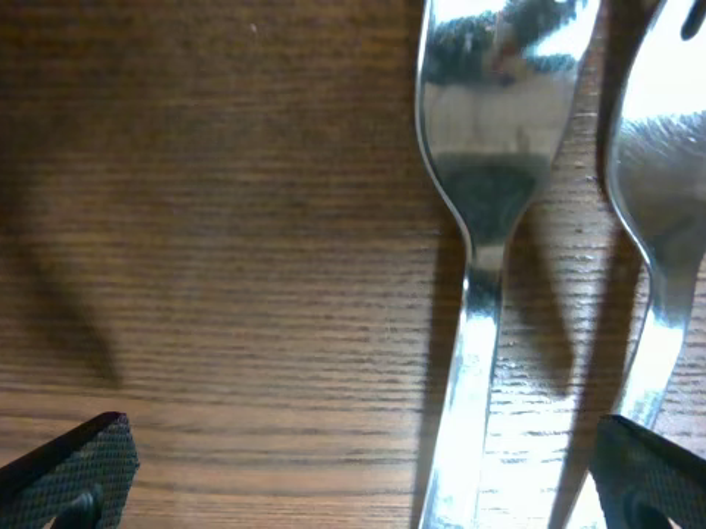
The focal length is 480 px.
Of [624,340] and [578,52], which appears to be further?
[624,340]

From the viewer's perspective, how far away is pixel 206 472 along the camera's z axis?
0.387 ft

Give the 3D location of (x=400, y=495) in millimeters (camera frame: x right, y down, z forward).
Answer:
(12, 58, 119)

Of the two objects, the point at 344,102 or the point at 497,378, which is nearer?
the point at 344,102

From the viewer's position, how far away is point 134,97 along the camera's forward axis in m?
0.082

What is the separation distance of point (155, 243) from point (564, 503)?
114 millimetres

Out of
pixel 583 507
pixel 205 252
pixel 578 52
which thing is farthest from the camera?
pixel 583 507

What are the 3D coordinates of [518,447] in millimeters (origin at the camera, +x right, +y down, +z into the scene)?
(39, 43, 111)

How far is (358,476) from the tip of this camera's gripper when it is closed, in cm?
2.8

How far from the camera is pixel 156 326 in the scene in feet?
0.332

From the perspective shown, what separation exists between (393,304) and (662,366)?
0.056 meters

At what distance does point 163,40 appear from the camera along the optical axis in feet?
0.257

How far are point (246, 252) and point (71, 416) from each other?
0.205ft

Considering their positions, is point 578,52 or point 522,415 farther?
point 522,415

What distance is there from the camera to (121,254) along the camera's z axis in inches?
3.73

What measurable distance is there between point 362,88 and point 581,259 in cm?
5.2

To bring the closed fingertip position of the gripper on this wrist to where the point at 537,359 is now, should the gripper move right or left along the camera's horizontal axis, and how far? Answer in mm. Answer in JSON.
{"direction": "right", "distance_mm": 39}

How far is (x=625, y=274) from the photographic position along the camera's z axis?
0.303 feet

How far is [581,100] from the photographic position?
0.080 meters

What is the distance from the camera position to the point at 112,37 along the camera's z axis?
0.258 feet

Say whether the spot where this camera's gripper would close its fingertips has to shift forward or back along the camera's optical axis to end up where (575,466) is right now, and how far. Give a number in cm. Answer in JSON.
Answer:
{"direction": "forward", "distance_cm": 1.8}

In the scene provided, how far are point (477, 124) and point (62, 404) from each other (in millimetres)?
109

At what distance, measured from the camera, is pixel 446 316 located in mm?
97

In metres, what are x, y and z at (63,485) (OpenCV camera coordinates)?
(-0.045, 0.035, 0.075)

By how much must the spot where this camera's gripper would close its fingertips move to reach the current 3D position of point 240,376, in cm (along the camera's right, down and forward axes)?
(-2.6, -1.0, 1.1)

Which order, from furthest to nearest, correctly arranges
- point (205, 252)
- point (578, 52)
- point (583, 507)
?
point (583, 507) > point (205, 252) > point (578, 52)
